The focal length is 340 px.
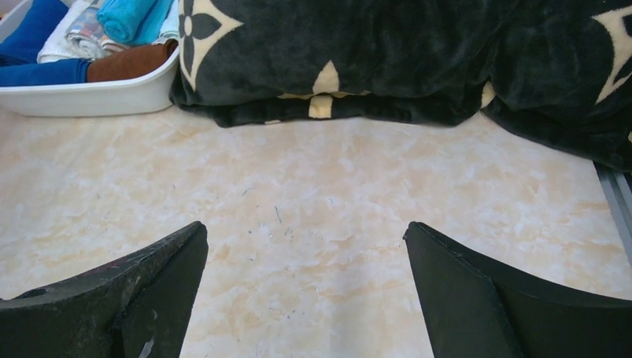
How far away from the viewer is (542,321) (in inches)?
2.44

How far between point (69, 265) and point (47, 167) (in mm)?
180

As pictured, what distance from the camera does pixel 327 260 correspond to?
375 mm

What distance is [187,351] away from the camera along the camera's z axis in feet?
1.11

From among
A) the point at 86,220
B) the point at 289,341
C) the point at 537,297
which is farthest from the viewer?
the point at 86,220

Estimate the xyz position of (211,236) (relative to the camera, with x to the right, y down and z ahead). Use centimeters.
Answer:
(-12.5, 6.9, 40.5)

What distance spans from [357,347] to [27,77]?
60.6cm

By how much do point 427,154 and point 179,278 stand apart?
37.8 centimetres

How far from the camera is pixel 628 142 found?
41.6cm

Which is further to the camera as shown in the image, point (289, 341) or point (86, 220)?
point (86, 220)

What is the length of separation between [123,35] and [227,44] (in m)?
0.22

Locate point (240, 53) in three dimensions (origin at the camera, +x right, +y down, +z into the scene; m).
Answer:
(-0.092, -0.153, 0.416)

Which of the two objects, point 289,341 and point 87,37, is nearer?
point 289,341

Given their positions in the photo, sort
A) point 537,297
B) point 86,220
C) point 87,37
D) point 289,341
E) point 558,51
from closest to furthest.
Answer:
point 537,297
point 289,341
point 558,51
point 86,220
point 87,37

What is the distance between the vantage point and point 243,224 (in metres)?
0.41

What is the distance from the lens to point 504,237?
366mm

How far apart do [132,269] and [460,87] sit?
421 mm

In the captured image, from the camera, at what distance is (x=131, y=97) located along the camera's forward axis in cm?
49.2

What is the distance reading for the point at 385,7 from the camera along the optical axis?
36.3 centimetres

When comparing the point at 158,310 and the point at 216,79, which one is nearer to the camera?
the point at 158,310

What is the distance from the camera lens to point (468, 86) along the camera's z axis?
425 millimetres

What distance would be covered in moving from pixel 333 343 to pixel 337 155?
22.8cm

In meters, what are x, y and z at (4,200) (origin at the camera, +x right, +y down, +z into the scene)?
(-0.435, 0.030, 0.472)
